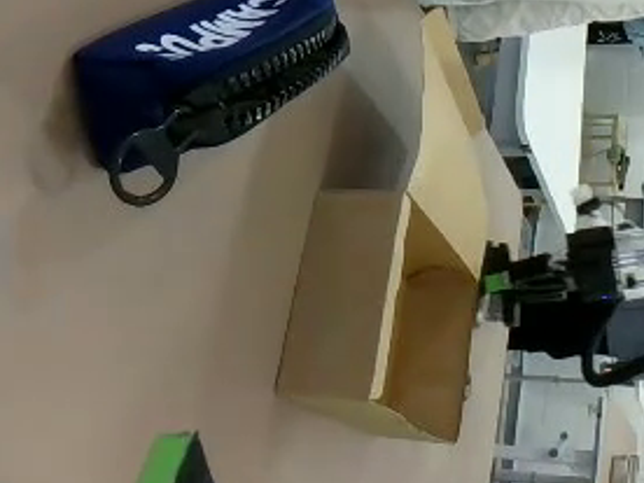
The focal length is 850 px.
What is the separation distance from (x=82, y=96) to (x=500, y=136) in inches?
42.24

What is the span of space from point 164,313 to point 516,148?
3.379 feet

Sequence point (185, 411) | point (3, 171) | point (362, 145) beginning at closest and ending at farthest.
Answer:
point (3, 171)
point (185, 411)
point (362, 145)

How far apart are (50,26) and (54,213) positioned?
0.104 metres

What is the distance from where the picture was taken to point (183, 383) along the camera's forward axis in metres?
0.578

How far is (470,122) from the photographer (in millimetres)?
928

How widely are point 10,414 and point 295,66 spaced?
25.2cm

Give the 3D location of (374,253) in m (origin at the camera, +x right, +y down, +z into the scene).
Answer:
(0.043, 0.010, 0.699)

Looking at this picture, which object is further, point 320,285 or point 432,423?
point 432,423

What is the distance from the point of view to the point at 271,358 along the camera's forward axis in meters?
0.686

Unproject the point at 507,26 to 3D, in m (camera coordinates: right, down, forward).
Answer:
(0.235, -0.276, 1.042)

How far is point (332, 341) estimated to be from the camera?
27.04 inches

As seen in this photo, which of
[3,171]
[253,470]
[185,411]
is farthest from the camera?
[253,470]

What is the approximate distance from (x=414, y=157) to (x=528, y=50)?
818mm

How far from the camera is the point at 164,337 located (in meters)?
0.559

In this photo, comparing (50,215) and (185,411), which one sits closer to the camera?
(50,215)

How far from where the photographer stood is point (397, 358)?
2.981ft

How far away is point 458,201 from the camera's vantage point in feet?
2.746

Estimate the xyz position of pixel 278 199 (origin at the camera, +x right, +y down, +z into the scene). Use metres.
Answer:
(-0.036, -0.034, 0.689)

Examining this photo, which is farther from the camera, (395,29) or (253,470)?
(395,29)

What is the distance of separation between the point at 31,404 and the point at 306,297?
0.305m

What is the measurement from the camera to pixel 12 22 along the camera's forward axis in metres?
0.422

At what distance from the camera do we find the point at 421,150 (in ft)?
2.423
